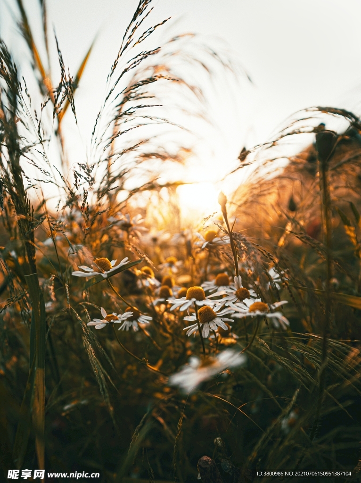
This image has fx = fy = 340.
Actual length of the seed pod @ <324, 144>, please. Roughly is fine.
15 millimeters or so.
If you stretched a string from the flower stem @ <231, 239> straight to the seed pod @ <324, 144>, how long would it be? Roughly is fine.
Estimated: 62 millimeters.
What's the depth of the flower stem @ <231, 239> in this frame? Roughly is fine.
169 millimeters or so.
